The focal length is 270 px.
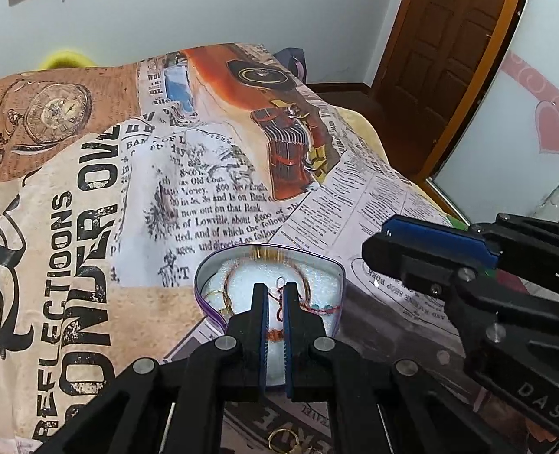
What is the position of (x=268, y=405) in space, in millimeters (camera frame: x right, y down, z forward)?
(-7, 113, 142)

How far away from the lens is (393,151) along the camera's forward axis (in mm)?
1482

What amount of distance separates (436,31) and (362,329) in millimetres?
1921

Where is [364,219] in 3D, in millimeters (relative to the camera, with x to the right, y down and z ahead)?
(80, -7, 245)

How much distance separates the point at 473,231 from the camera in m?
0.101

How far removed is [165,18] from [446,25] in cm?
163.5

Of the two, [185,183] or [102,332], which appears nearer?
[102,332]

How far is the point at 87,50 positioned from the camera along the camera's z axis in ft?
2.359

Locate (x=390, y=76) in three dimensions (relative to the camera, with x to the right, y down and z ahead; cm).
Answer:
(83.1, -112.4, 164.9)

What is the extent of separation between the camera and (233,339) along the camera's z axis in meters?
0.080

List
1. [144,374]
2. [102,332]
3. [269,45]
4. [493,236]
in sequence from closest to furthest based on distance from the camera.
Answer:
[144,374]
[493,236]
[102,332]
[269,45]

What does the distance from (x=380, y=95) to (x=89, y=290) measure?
2.183m

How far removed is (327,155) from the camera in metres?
0.321

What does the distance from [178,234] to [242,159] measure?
0.330ft

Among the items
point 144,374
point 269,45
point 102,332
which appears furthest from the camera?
point 269,45

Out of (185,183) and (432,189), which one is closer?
(185,183)

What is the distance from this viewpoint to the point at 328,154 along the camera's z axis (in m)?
0.323

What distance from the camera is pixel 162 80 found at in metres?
0.475

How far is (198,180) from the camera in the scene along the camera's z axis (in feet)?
0.755

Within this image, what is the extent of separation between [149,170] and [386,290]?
0.726ft

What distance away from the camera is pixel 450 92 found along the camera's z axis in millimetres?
1300

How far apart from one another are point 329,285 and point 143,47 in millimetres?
1278

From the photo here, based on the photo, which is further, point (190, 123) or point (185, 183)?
point (190, 123)
